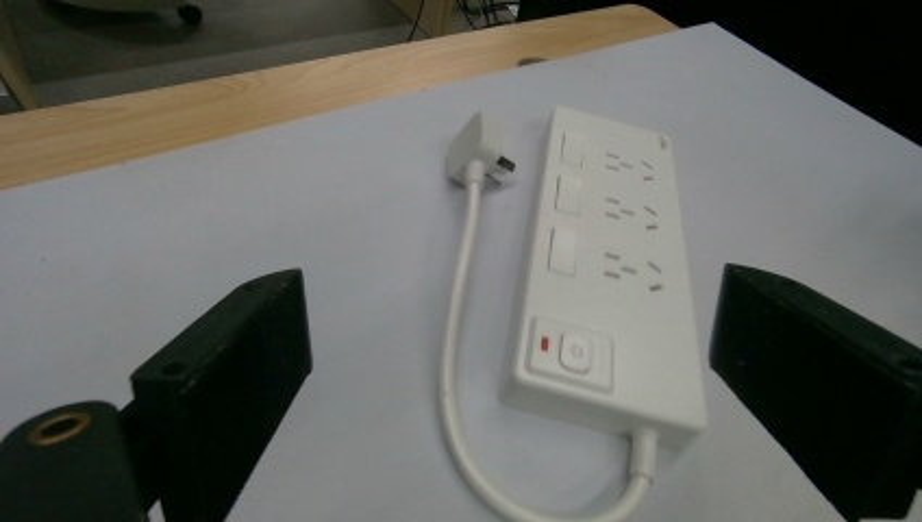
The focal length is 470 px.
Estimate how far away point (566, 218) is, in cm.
25.9
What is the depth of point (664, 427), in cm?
19.9
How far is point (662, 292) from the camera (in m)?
0.239
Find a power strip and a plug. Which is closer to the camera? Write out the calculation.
Power strip: at (603, 375), depth ~ 20.3 cm
Plug: at (479, 142), depth ~ 27.2 cm
Depths: 20.3 < 27.2
Answer: power strip
